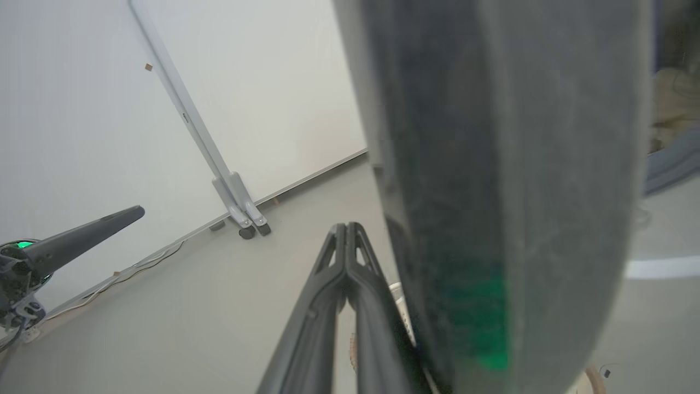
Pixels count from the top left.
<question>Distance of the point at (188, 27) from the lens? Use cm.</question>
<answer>87.4</answer>
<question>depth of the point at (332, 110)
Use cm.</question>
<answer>119.6</answer>
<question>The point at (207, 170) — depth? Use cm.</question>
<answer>109.2</answer>
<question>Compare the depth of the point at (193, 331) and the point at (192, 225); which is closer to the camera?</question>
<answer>point at (193, 331)</answer>
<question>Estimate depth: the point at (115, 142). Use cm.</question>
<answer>91.8</answer>
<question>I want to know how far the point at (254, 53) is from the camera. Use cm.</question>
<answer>98.3</answer>
